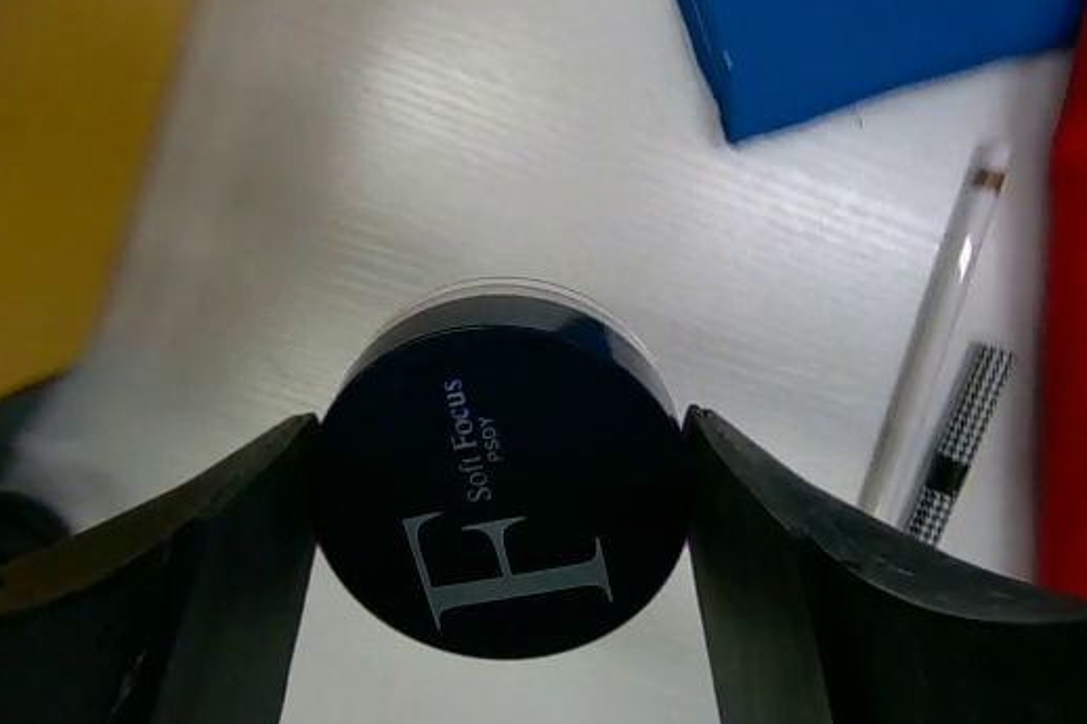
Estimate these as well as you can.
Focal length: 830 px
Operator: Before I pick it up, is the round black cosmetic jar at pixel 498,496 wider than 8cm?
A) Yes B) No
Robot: B
